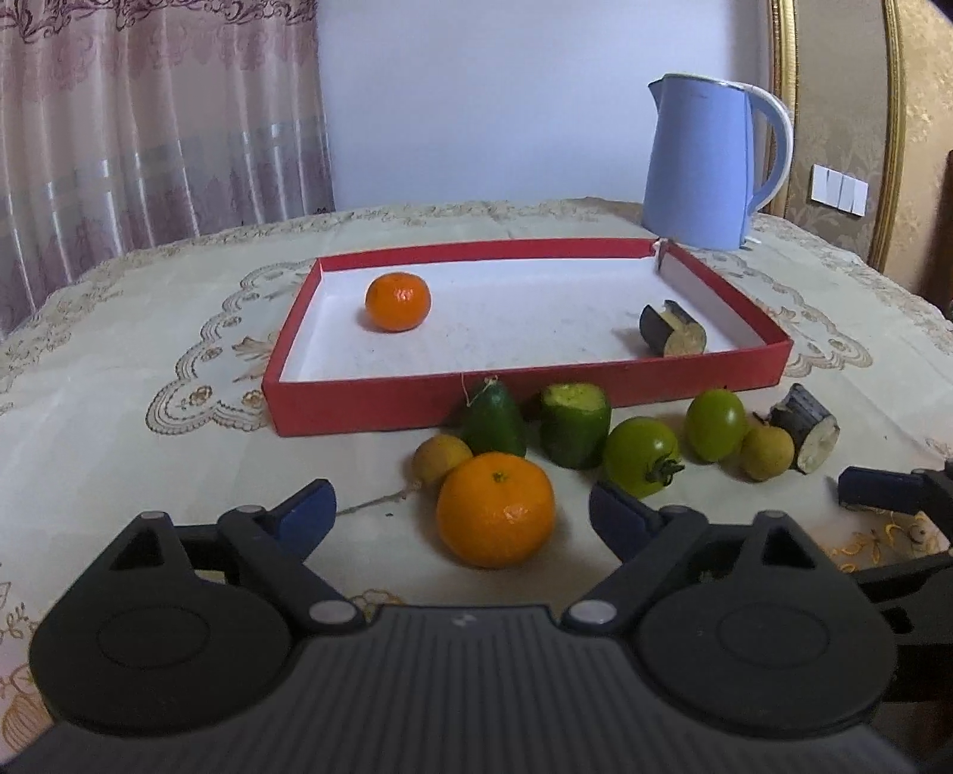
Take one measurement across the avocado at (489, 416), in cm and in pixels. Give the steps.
True size ~ 2.6 cm
Endpoints: (463, 415), (522, 418)
Size in the image = sqrt((522 - 463)**2 + (418 - 415)**2) = 59 px
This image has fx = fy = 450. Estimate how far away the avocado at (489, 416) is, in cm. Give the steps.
Depth = focal length * true size / size in the image = 450 * 2.6 / 59 = 19.8 cm
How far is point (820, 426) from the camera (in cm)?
17.2
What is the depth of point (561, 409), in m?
0.189
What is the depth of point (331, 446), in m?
0.213
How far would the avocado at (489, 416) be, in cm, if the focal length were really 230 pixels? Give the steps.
Depth = focal length * true size / size in the image = 230 * 2.6 / 59 = 10.1 cm
